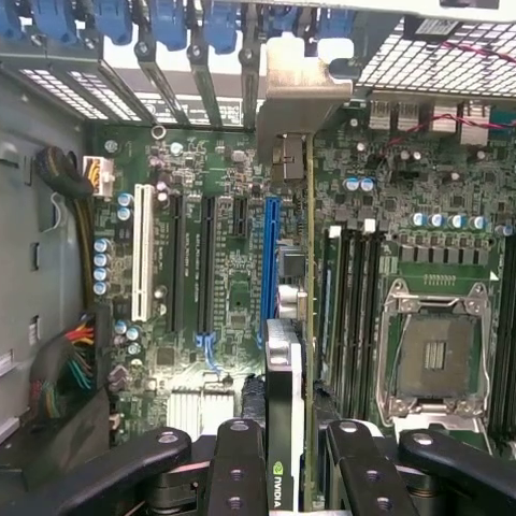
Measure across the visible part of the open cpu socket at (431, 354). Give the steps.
Actual size ≈ 7.3 cm
Opposite edges: (379, 354), (486, 356)
Size in the image = √((486 - 379)² + (356 - 354)²) = 107 px
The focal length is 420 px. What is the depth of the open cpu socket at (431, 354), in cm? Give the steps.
Depth = focal length · actual size / size in the image = 420 · 7.3 / 107 = 28.7 cm
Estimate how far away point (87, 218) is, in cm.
26.8
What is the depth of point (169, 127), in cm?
27.5
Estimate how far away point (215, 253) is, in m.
0.278
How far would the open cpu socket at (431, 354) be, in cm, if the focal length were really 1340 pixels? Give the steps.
Depth = focal length · actual size / size in the image = 1340 · 7.3 / 107 = 91.4 cm
